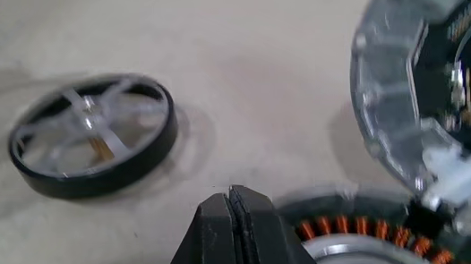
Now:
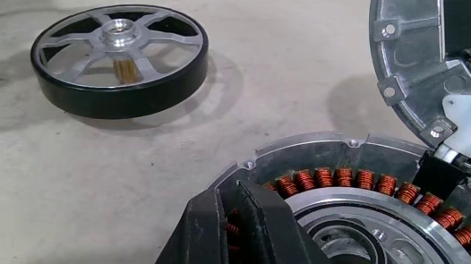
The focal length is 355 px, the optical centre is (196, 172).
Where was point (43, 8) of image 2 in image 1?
[21, 84]
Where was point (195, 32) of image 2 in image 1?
[160, 96]
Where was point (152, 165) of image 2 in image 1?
[136, 236]
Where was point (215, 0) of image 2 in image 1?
[181, 49]
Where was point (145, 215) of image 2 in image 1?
out of view
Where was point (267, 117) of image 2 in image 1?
[242, 167]
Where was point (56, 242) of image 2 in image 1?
out of view
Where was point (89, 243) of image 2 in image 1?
out of view
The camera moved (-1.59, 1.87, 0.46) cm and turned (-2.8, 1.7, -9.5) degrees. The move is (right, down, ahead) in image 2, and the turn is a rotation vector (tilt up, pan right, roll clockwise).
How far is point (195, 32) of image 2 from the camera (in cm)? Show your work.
Same point in image 1: (160, 96)
Lens distortion: small
With the camera's turn undone = (160, 96) rotated by (2.8, -1.7, 9.5) degrees = (164, 72)
Parallax in y = 72 - 32 = 40 px
Pixels from centre = 72 - 172 = -100 px
Depth = (focal length * move down - pixels from centre * move ahead) / parallax = (355 * 1.87 - (-100) * 0.46) / 40 = (663.85 - (-46)) / 40 = 709.85 / 40 = 17.7 cm
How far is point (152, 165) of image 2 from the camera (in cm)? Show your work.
Same point in image 1: (136, 236)
Lens distortion: small
With the camera's turn undone = (136, 236) rotated by (2.8, -1.7, 9.5) degrees = (117, 207)
Parallax in y = 207 - 165 = 42 px
Pixels from centre = 207 - 172 = 35 px
Depth = (focal length * move down - pixels from centre * move ahead) / parallax = (355 * 1.87 - 35 * 0.46) / 42 = (663.85 - 16.1) / 42 = 647.75 / 42 = 15.4 cm
